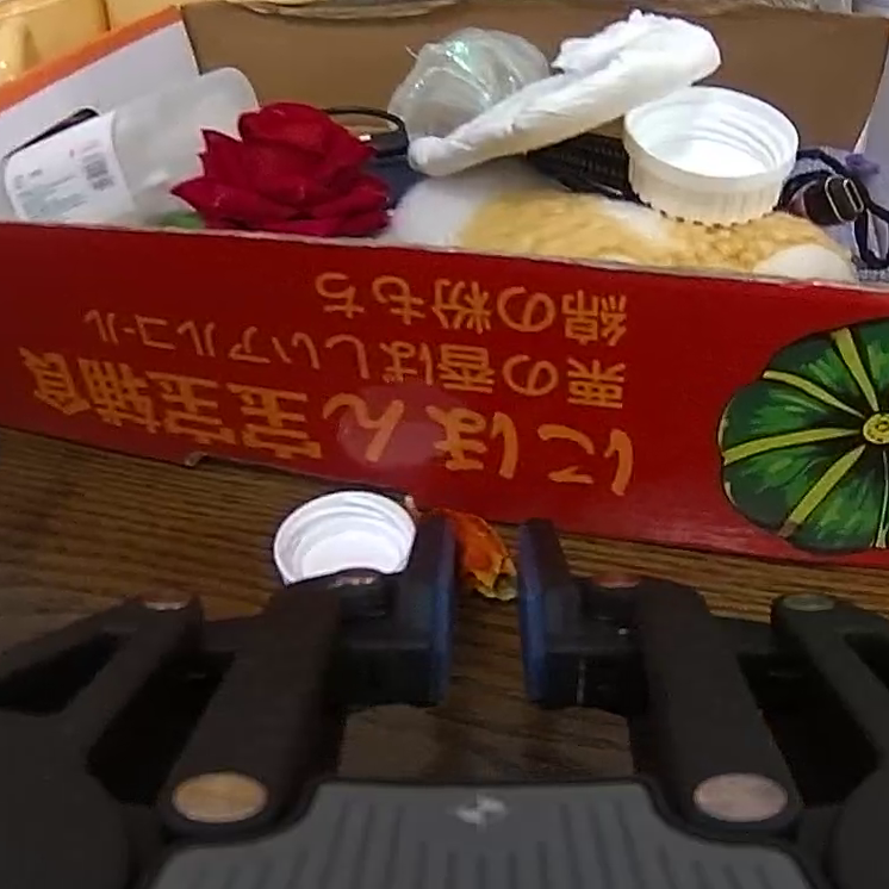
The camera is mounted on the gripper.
Moving the small white bottle cap at (341, 533) over to the small orange scrap requires a horizontal shift in the frame to the right.
The small white bottle cap at (341, 533) is the target; the vertical direction the large white lid needs to travel in the image is down.
Carrying the large white lid to the small orange scrap means a horizontal move to the left in the frame.
The way the large white lid must go, vertically in the frame, to land at the small orange scrap is down.
